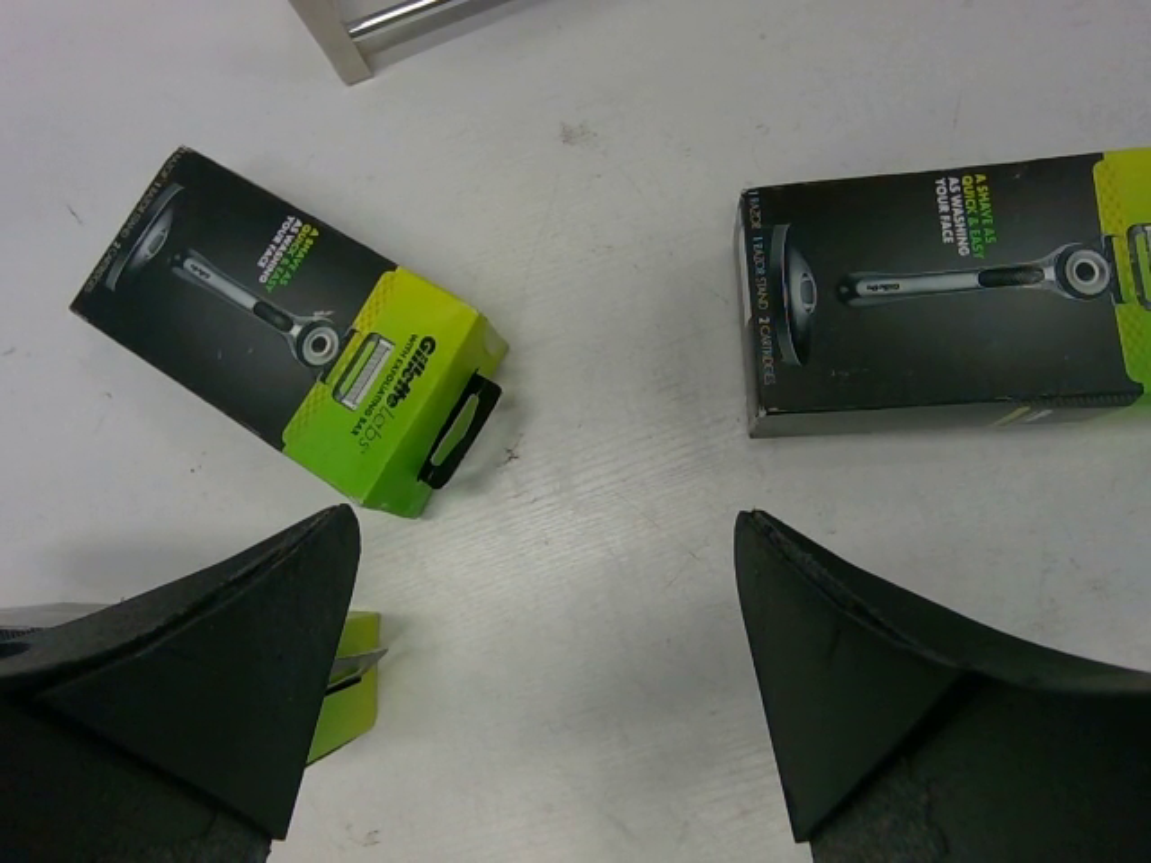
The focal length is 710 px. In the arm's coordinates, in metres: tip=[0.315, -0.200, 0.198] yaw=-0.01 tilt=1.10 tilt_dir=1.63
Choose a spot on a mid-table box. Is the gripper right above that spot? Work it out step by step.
Mid-table box: at (945, 288)
Going straight down, the gripper lands at: (622, 557)
Error right in the image ≈ 0.130 m
Error up in the image ≈ 0.099 m
Image right, in the arm's axes = (cos(yaw), sin(yaw)) = (cos(-0.01), sin(-0.01)) = (1.000, -0.010)
Image up, in the arm's axes = (-sin(yaw), cos(yaw)) = (0.010, 1.000)
Move = error right × image right + error up × image up = 0.130 × (1.000, -0.010) + 0.099 × (0.010, 1.000) = (0.131, 0.098) m
Target = tip + move = (0.315, -0.200) + (0.131, 0.098) = (0.446, -0.102) m
Distance to move = √(0.131² + 0.098²) = 0.164 m
Lined up (within 0.02 m)? 0.164 ≥ 0.02, so no
